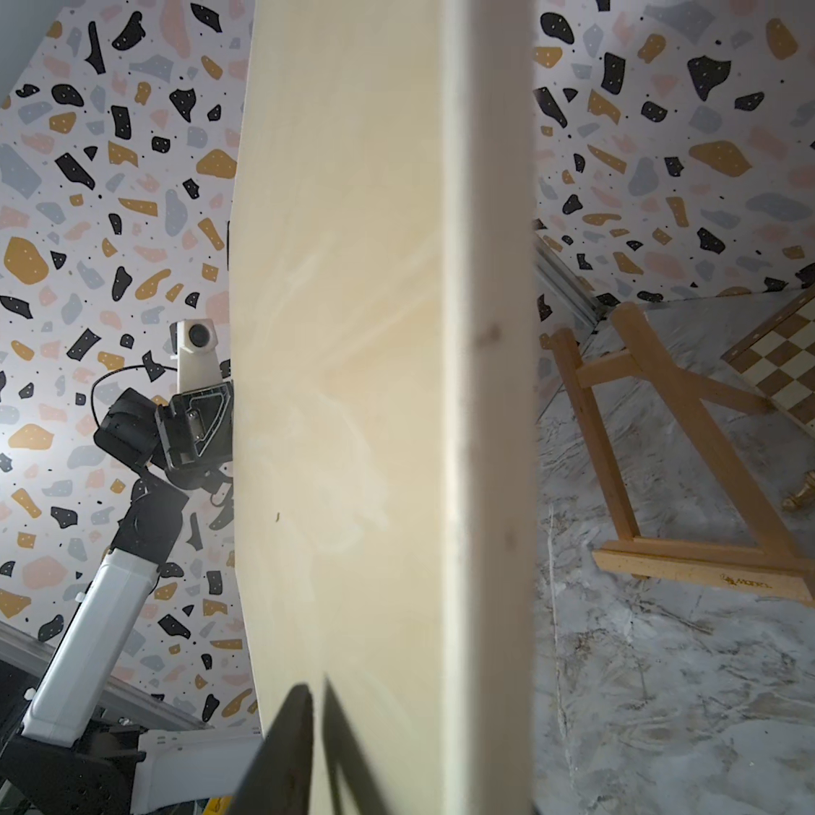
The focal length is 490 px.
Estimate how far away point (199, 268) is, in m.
0.791
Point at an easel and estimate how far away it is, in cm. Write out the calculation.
Location: (708, 572)
Edges: (624, 304), (716, 587)
Apparent size = sqrt((716 - 624)^2 + (587 - 304)^2) = 298 px
Real size: about 24.2 cm
Depth = focal length * real size / apparent size = 490 * 24.2 / 298 = 39.8 cm
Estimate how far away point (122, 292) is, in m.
0.772
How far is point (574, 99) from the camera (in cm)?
58.6
